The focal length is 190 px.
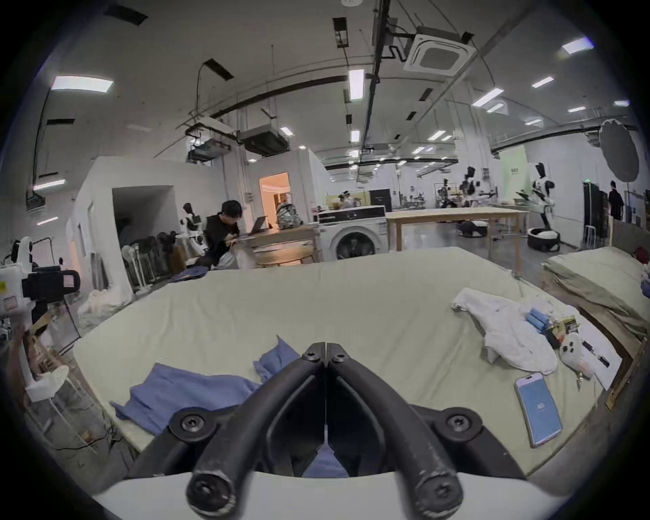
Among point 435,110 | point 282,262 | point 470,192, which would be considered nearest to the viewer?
point 282,262

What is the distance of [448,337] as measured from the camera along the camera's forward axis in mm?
377

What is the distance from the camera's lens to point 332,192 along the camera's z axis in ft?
27.577

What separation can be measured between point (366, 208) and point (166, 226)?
556.5 centimetres

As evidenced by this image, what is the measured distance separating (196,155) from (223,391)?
266.29 inches

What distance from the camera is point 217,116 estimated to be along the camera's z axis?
3309mm

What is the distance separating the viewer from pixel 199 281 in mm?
1062

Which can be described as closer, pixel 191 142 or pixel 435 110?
pixel 191 142

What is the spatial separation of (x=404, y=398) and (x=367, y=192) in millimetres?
8373

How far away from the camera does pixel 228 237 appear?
182.8 cm

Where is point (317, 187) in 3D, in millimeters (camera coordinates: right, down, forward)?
(-267, -2711, 6807)

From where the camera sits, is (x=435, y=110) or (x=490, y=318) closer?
(x=490, y=318)

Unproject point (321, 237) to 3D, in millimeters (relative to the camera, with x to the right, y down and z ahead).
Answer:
(-33, -196, 1674)

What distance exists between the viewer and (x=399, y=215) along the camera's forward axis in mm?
1610

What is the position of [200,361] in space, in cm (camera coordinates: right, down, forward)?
(-33.8, 27.4, 40.4)

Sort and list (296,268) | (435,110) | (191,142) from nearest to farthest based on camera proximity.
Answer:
(296,268), (191,142), (435,110)

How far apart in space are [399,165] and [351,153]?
2.302m

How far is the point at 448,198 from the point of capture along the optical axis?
547.9cm

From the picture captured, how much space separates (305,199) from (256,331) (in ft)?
20.717

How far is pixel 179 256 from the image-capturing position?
4.119 metres

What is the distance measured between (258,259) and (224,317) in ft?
4.805

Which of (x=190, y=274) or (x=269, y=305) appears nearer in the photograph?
(x=269, y=305)

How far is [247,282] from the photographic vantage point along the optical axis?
0.975m
